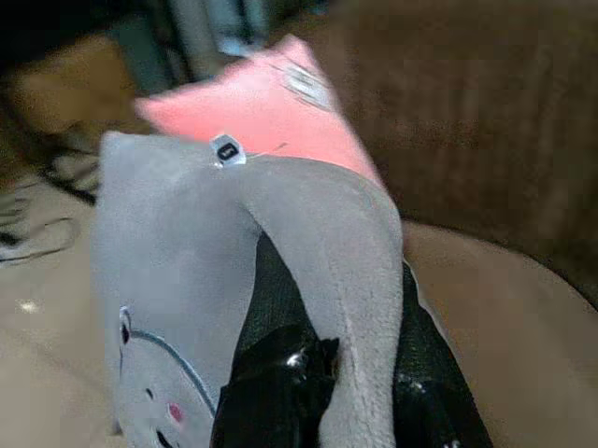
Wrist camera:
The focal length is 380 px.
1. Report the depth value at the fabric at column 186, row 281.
11.6 cm from the camera.
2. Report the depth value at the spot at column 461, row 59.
55.2 cm from the camera.
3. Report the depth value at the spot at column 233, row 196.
10.2 cm from the camera.
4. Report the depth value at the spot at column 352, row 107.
61.7 cm from the camera.
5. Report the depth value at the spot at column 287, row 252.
7.0 cm from the camera.
